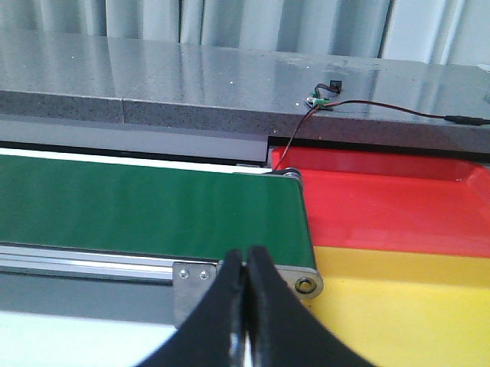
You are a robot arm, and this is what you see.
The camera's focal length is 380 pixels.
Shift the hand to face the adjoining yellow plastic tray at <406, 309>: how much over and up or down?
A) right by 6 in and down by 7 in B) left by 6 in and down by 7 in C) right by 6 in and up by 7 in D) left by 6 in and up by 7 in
A
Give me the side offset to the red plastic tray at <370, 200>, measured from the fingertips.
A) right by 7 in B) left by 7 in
A
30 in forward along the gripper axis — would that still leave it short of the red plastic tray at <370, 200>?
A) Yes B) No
B
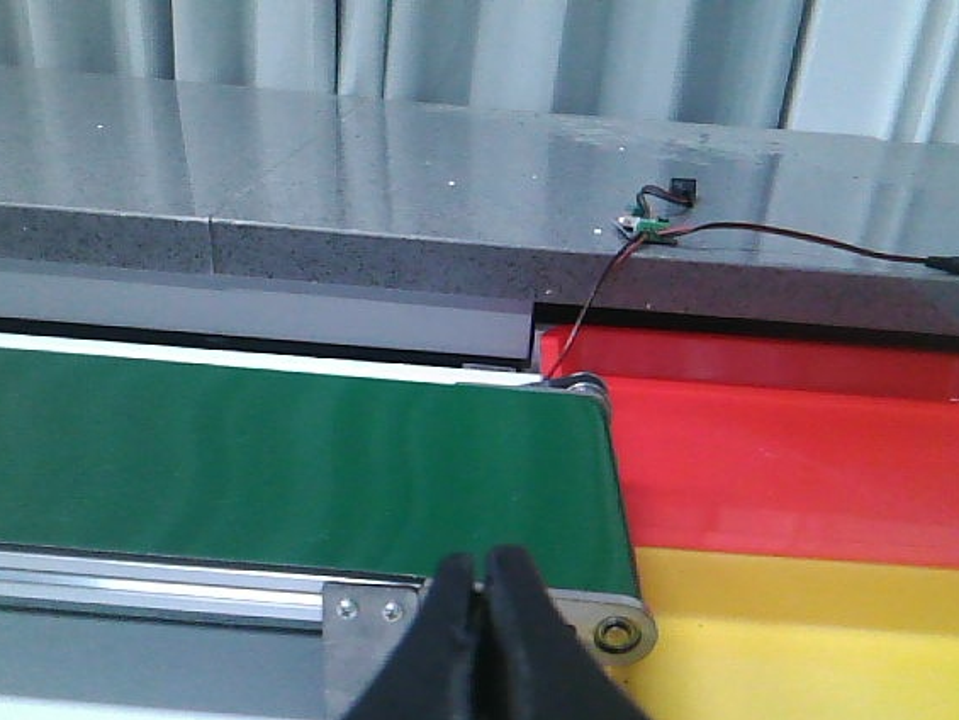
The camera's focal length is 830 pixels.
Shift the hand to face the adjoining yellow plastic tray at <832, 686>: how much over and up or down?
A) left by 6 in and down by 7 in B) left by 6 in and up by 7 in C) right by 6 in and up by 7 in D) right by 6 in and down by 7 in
D
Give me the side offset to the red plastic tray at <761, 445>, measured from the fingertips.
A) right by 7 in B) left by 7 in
A
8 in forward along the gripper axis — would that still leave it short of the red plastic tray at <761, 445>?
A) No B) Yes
B
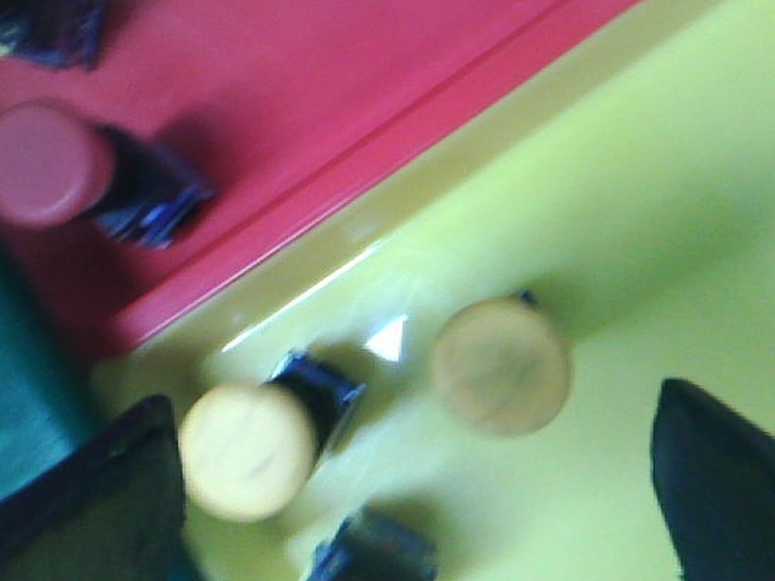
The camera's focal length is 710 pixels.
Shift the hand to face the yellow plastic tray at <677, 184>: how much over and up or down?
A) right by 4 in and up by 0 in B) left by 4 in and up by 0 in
A
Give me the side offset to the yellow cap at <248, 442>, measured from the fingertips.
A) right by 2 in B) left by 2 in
B
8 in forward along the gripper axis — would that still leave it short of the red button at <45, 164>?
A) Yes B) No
B
